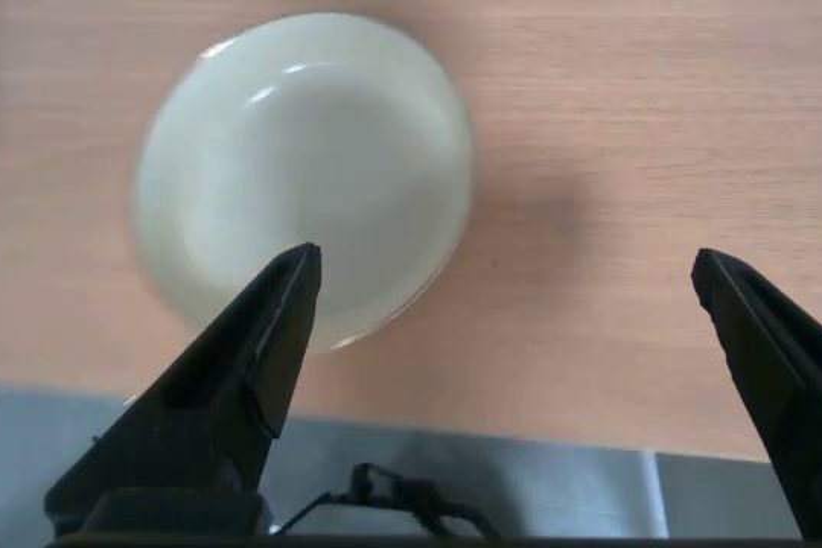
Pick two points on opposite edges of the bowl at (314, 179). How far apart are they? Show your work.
True span ≈ 15.2 cm
Edge pixels: (144, 145), (470, 210)
Span in pixels = √((470 - 144)² + (210 - 145)²) = 332 px
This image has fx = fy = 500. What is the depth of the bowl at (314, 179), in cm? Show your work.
Distance = focal length × true span / span in pixels = 500 × 15.2 / 332 = 22.9 cm
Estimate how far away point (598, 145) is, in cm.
21.8
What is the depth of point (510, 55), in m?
0.229
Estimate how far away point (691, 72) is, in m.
0.216
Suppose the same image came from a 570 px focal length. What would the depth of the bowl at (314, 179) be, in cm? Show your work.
Distance = focal length × true span / span in pixels = 570 × 15.2 / 332 = 26.1 cm
